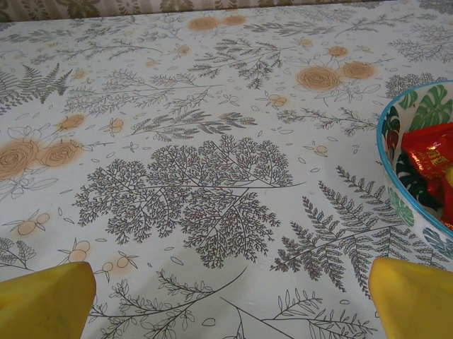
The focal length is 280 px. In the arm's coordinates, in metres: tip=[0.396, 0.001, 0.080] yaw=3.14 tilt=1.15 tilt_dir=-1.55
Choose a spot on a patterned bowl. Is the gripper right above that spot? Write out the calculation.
Patterned bowl: pixel (423, 106)
Going straight down, the gripper lands at: (240, 319)
Gap right in the picture ≈ 0.118 m
Gap up in the picture ≈ 0.101 m
Picture right, in the arm's axes = (cos(yaw), sin(yaw)) = (cos(3.14), sin(3.14)) = (-1.000, 0.002)
Picture up, in the arm's axes = (-sin(yaw), cos(yaw)) = (-0.002, -1.000)
Move = gap right × picture right + gap up × picture up = 0.118 × (-1.000, 0.002) + 0.101 × (-0.002, -1.000) = (-0.118, -0.101) m
Goal = tip + move = (0.396, 0.001) + (-0.118, -0.101) = (0.278, -0.100) m
Length of the move = √((-0.118)² + (-0.101)²) = 0.155 m
Lined up (within 0.02 m)? 0.155 ≥ 0.02, so no
